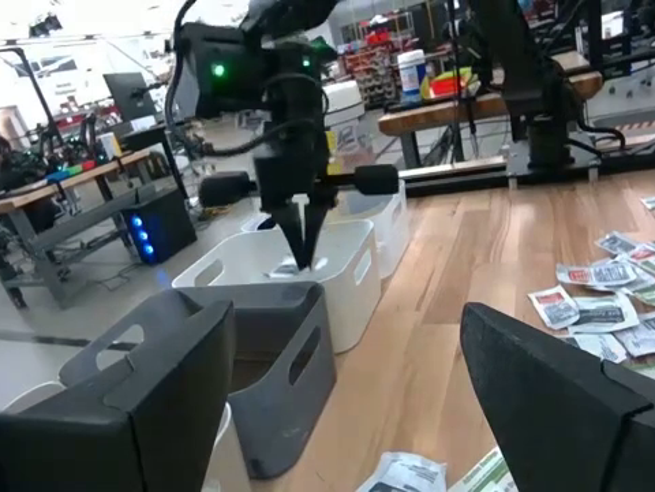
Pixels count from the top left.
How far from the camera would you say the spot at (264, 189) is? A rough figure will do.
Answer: The distance between the lens and the spot at (264, 189) is 0.38 metres.
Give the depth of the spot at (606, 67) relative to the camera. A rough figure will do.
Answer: The camera sees the spot at (606, 67) at a depth of 1.61 metres.
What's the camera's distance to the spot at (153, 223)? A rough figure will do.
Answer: The range from the camera to the spot at (153, 223) is 3.40 metres.
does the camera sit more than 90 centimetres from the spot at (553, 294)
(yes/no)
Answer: No
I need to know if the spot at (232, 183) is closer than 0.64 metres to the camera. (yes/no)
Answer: Yes
